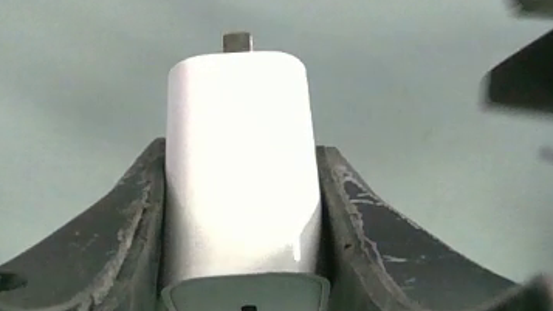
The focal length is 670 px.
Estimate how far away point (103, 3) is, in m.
0.674
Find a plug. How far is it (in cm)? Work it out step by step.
Position in the image: (245, 170)
Edge pixels: (166, 187), (319, 187)
Span in pixels = 319 - 166 = 153 px
True span ~ 2.7 cm
Depth = focal length * true span / span in pixels = 670 * 2.7 / 153 = 11.8 cm
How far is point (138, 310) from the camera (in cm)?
9.1
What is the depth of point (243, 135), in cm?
11.7
